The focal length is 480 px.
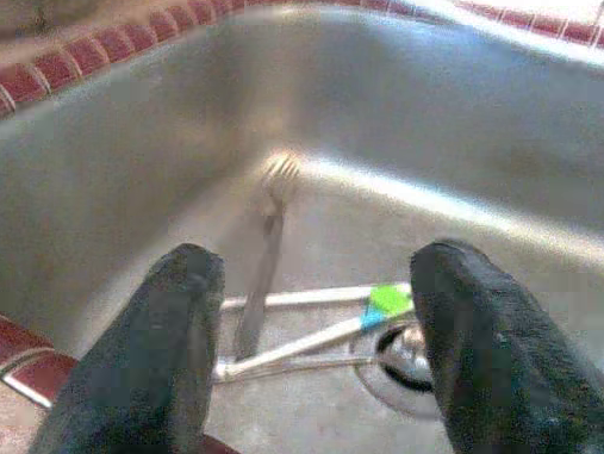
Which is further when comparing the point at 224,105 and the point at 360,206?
the point at 360,206

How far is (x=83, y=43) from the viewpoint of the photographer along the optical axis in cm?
24.4

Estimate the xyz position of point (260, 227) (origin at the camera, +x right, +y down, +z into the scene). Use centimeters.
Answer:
(-3.3, 0.0, 37.6)

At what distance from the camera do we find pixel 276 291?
0.33 meters

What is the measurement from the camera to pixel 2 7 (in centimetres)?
22.3

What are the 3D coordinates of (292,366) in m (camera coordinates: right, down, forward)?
(-0.006, 0.085, 0.293)

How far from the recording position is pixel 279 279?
0.34m

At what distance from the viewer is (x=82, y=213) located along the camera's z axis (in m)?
0.25

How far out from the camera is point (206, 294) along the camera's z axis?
84mm

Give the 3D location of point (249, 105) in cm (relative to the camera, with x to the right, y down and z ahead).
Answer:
(-4.0, -9.3, 36.6)

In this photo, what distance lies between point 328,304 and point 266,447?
0.339 ft

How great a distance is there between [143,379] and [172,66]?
26.5cm

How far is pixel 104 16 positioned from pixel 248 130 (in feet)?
0.45

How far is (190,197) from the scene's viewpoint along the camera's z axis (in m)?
0.34

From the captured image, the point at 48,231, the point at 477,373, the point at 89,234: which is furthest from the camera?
the point at 89,234

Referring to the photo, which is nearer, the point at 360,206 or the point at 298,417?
the point at 298,417

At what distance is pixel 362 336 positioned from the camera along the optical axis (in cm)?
31.2

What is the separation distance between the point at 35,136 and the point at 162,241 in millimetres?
118

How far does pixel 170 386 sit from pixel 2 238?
0.18 m

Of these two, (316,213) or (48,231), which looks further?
(316,213)

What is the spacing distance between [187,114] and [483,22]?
7.93 inches

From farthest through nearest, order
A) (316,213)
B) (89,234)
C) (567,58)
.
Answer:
(316,213) > (567,58) > (89,234)

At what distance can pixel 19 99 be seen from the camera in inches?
8.13
